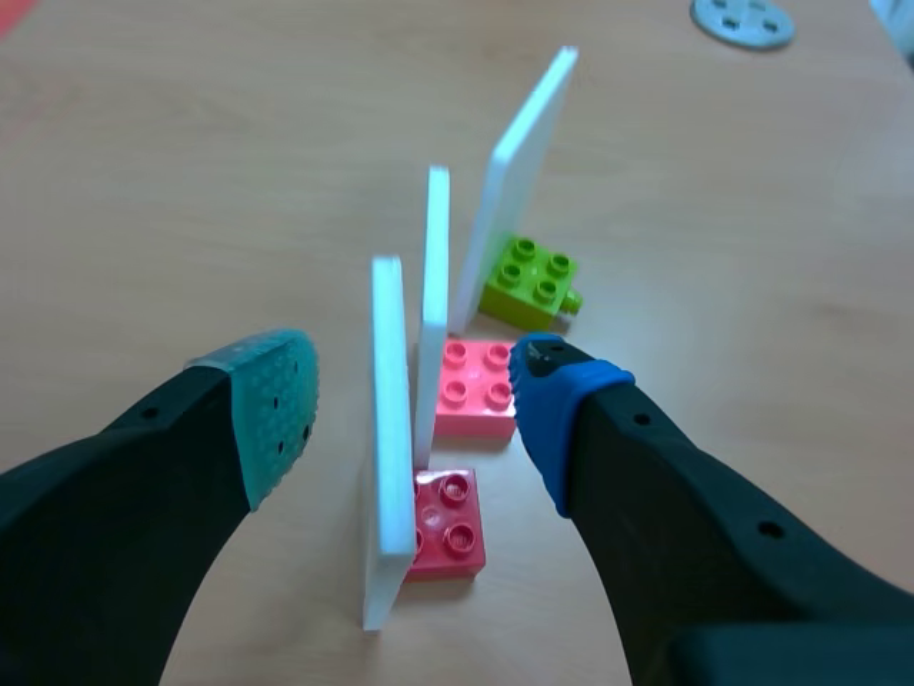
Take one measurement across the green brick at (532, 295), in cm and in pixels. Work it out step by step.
True size ~ 3.6 cm
Edge pixels: (519, 326), (552, 251)
Apparent size = sqrt((552 - 519)**2 + (326 - 251)**2) = 82 px
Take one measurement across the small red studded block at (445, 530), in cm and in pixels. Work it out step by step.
True size ~ 3.5 cm
Edge pixels: (445, 470), (445, 578)
Apparent size = 578 - 470 = 108 px
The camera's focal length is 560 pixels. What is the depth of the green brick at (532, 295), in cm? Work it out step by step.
Depth = focal length * true size / apparent size = 560 * 3.6 / 82 = 24.6 cm
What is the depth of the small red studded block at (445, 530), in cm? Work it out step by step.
Depth = focal length * true size / apparent size = 560 * 3.5 / 108 = 18.1 cm
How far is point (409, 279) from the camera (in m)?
0.259
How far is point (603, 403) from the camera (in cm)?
7.6
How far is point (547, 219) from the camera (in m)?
0.289
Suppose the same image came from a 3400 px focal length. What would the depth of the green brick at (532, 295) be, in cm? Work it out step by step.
Depth = focal length * true size / apparent size = 3400 * 3.6 / 82 = 149.3 cm
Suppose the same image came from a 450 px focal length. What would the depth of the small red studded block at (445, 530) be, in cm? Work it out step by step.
Depth = focal length * true size / apparent size = 450 * 3.5 / 108 = 14.6 cm
